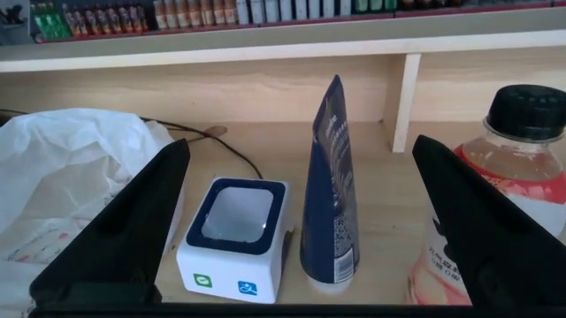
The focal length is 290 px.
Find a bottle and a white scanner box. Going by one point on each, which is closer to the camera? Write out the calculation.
Bottle: pixel (509, 155), depth: about 15.0 cm
White scanner box: pixel (233, 250), depth: about 26.7 cm
Compare the depths: 15.0 < 26.7
Answer: bottle
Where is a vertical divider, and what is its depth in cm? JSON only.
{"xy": [403, 67], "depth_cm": 39.3}
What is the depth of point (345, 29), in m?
0.435
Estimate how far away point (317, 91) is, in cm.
54.3
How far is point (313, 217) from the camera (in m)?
0.215
